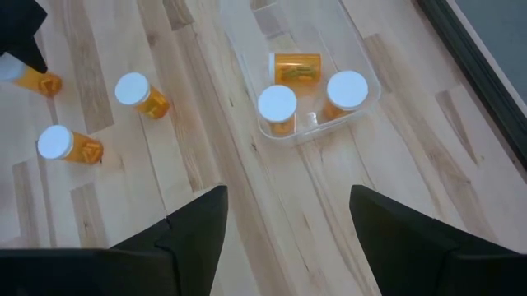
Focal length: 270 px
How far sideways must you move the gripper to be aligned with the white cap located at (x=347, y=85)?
Right by 3.2 inches
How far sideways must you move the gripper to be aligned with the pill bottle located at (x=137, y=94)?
Left by 6.8 inches
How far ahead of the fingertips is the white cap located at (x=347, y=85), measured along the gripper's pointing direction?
8.4 inches
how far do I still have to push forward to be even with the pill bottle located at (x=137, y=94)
9.6 inches
